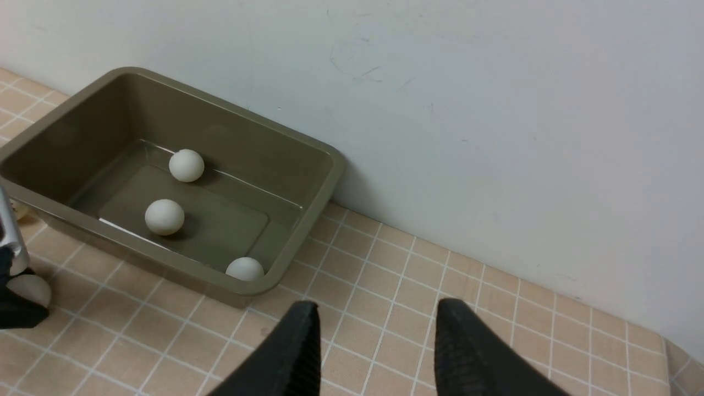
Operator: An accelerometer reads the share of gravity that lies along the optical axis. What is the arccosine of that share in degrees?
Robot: 44
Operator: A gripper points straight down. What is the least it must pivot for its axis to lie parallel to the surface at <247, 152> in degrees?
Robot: 7
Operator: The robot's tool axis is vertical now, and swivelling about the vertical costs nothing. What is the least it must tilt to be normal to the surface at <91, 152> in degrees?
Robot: 77
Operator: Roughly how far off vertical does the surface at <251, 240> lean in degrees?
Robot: 89
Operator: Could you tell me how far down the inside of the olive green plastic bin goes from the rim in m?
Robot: 0.09
